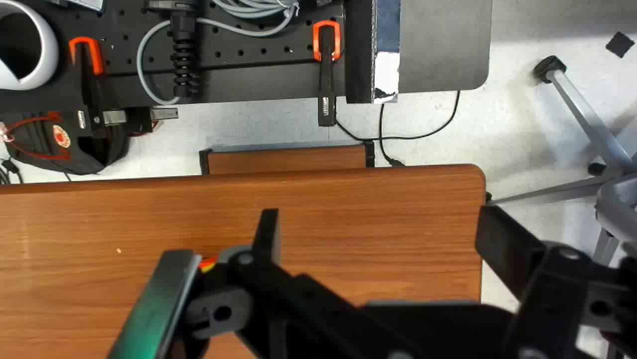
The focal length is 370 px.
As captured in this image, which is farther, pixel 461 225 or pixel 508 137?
pixel 508 137

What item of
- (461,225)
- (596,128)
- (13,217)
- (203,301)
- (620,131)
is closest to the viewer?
(203,301)

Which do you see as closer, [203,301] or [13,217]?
[203,301]

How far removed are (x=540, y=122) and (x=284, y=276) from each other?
124.0 cm

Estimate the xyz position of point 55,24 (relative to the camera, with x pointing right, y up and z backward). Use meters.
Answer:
(-0.286, 0.170, -0.397)

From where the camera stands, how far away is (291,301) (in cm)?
8.7

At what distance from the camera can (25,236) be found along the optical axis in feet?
1.376

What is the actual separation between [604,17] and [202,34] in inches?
46.32

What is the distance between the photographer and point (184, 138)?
117.6cm

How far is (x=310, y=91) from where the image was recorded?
1.350ft

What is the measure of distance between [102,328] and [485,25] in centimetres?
55.9

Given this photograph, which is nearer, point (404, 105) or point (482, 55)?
point (482, 55)

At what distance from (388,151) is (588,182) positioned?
53.6 cm

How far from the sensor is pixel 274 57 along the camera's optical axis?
15.50 inches

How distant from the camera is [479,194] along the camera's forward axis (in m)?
0.382

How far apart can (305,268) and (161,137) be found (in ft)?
3.099

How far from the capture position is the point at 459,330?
3.42 inches

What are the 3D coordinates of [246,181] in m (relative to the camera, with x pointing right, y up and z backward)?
(-0.080, -0.001, -0.394)

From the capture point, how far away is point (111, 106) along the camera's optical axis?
423 mm

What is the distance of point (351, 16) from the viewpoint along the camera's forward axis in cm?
38.3

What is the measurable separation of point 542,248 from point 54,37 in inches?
19.22

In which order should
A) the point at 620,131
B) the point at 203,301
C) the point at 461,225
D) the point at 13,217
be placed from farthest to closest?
the point at 620,131, the point at 13,217, the point at 461,225, the point at 203,301

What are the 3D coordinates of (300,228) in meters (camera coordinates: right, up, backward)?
(-0.022, -0.051, -0.400)
